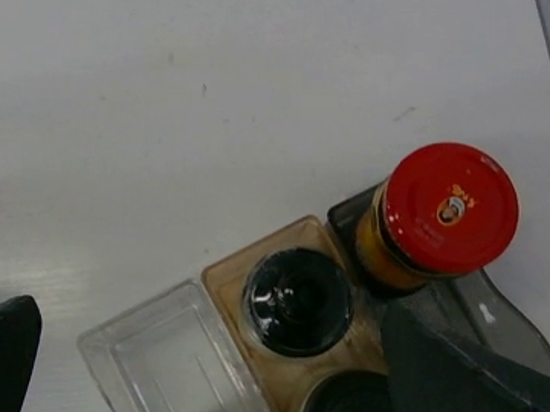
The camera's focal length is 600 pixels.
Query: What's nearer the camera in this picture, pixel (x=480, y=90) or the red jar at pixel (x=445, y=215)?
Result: the red jar at pixel (x=445, y=215)
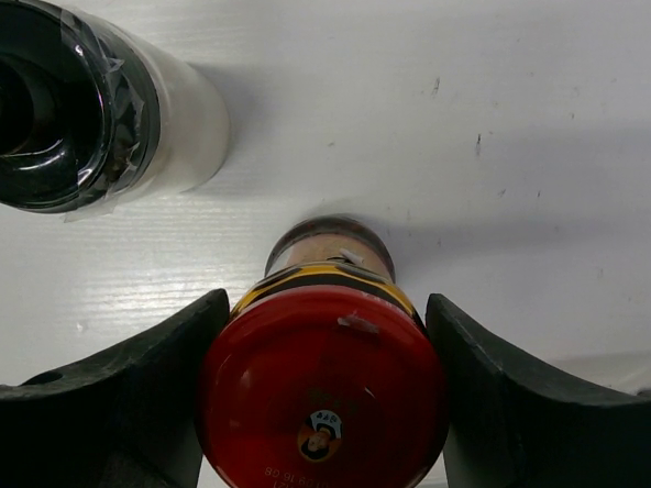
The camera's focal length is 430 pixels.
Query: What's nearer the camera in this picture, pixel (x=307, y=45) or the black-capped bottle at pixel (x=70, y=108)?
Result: the black-capped bottle at pixel (x=70, y=108)
